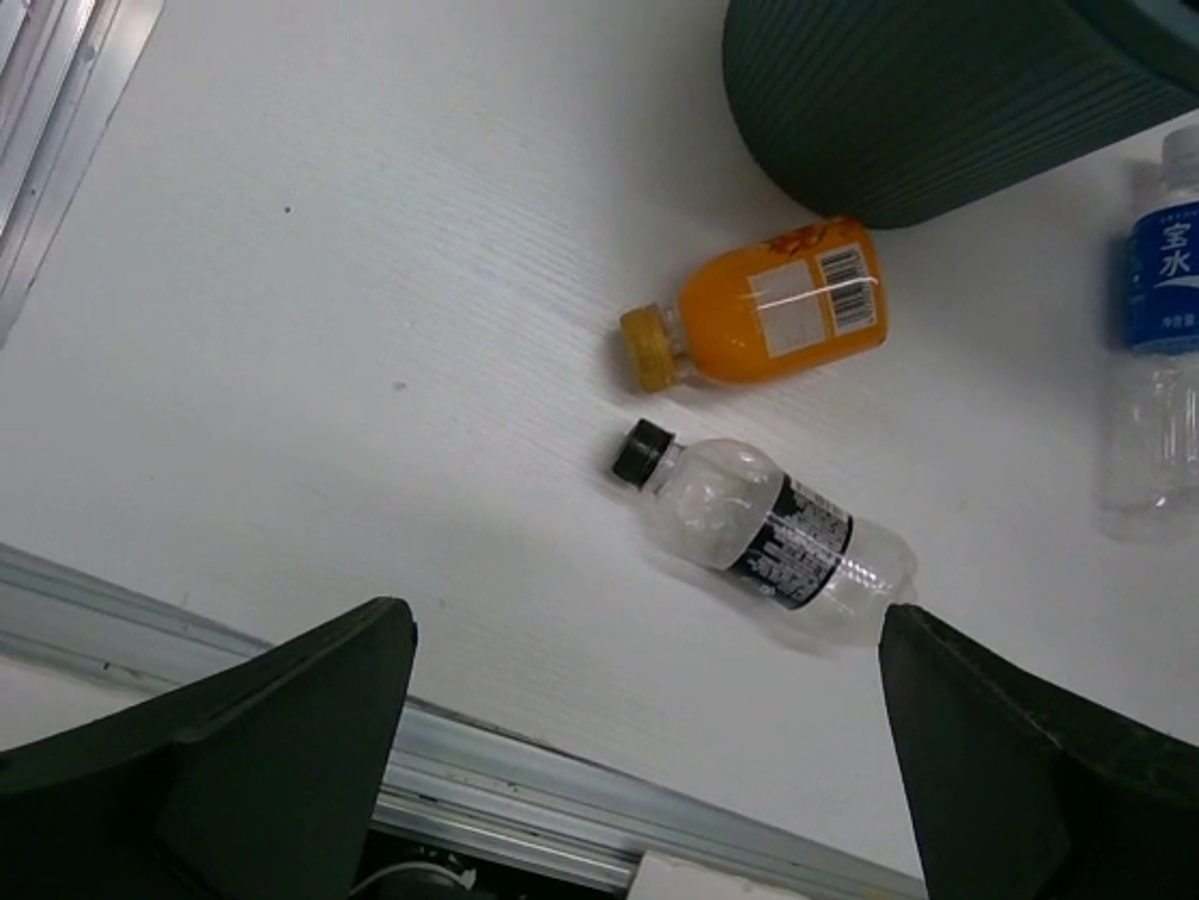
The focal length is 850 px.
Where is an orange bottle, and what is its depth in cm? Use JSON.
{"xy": [782, 306], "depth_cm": 36.8}
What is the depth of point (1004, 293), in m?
0.465
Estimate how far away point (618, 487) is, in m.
0.421
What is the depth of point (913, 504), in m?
0.460
